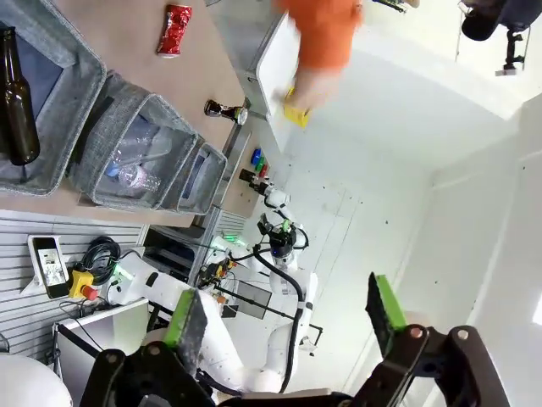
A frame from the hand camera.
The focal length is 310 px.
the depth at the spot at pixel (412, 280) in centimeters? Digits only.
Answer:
309.9
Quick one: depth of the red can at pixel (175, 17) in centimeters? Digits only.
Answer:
54.7
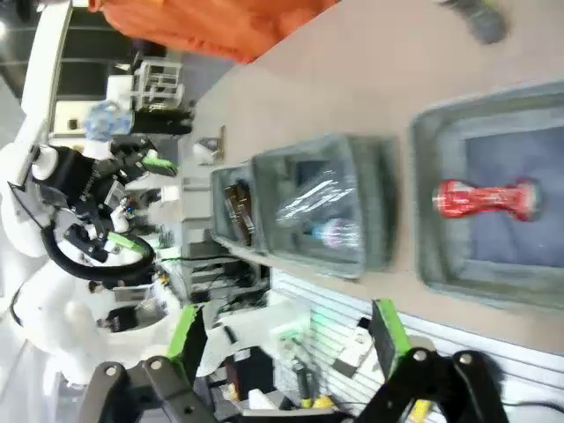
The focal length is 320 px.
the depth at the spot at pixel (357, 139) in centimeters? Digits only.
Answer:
43.3
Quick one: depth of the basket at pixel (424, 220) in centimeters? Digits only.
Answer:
36.5
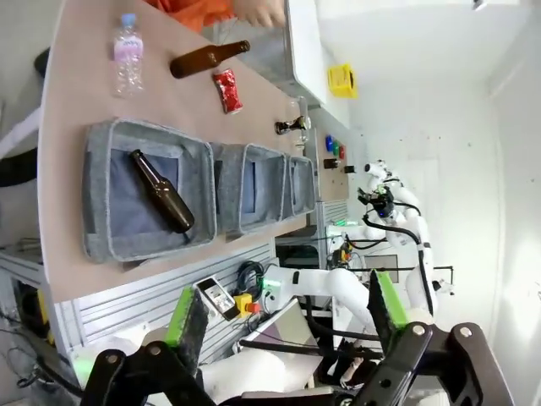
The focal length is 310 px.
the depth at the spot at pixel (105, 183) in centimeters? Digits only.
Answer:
40.3
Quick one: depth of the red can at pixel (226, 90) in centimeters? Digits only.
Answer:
80.3
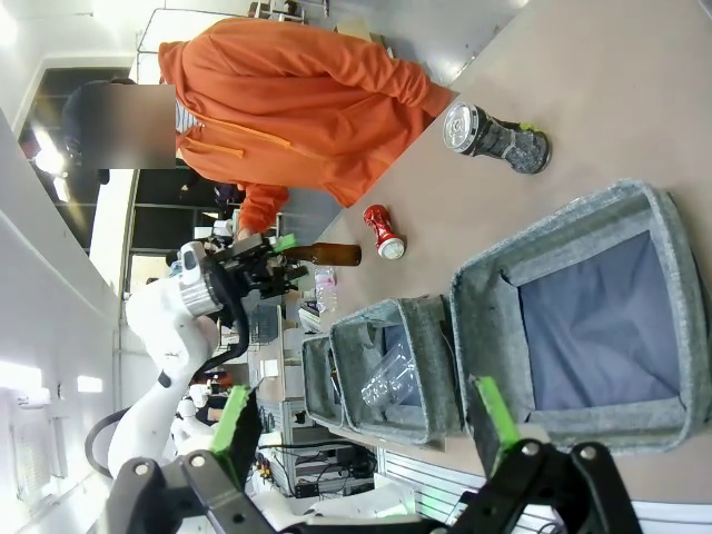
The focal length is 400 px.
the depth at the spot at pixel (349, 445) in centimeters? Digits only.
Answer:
255.2
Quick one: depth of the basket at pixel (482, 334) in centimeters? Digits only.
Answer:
48.8
